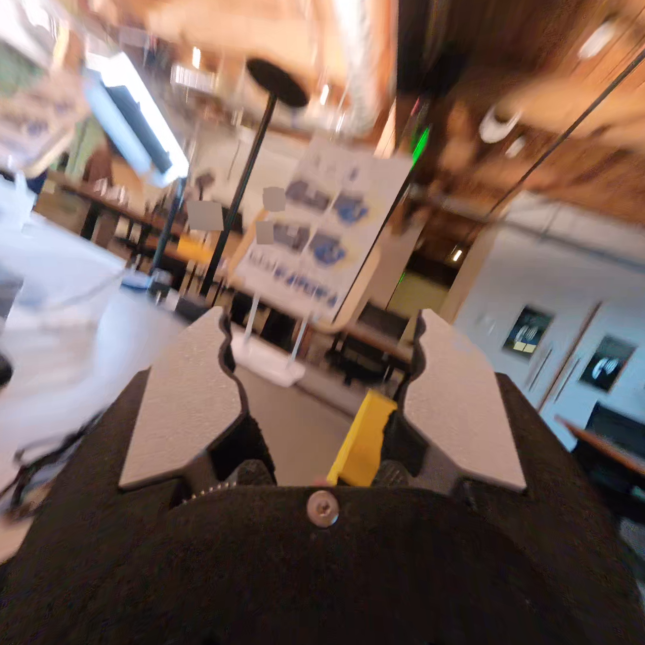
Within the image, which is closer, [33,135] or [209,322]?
[209,322]

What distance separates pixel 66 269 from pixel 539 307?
5327mm

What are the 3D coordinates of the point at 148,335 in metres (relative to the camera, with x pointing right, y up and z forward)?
(-0.348, -0.025, 0.542)

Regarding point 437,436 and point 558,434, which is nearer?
point 437,436

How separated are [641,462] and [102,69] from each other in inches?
117.67

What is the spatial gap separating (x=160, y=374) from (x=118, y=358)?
427mm

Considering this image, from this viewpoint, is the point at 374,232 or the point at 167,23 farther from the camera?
the point at 167,23

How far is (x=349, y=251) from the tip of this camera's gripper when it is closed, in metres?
0.517

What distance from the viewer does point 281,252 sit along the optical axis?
0.662 metres

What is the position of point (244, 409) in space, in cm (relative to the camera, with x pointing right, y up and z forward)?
(-2.1, -2.4, 7.3)

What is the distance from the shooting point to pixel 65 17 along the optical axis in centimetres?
328.8

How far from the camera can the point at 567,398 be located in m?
4.099

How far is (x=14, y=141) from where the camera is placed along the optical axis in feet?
2.951

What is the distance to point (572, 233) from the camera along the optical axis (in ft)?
13.026

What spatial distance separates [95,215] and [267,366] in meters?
3.308

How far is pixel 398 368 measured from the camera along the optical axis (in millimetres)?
1855

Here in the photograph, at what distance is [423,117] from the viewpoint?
311.8 cm

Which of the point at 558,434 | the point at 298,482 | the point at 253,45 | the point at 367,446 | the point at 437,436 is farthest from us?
the point at 558,434

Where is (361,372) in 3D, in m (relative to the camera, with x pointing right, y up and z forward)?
(0.295, -0.377, 2.059)

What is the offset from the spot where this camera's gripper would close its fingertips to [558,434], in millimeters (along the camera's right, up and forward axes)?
(3552, -1702, 3934)

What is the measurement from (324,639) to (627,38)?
3641mm

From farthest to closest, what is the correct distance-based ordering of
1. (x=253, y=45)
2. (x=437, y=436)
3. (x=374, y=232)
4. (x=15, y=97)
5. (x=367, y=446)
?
(x=253, y=45) → (x=15, y=97) → (x=374, y=232) → (x=367, y=446) → (x=437, y=436)

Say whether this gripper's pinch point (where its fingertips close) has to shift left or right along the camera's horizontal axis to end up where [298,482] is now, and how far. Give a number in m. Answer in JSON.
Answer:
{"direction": "left", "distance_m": 0.029}

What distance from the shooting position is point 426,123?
3326 millimetres

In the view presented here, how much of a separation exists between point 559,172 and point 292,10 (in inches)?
144.83

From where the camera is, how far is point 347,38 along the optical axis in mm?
1994

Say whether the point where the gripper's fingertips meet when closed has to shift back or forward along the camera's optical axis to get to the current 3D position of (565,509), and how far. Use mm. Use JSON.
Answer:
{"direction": "back", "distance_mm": 91}
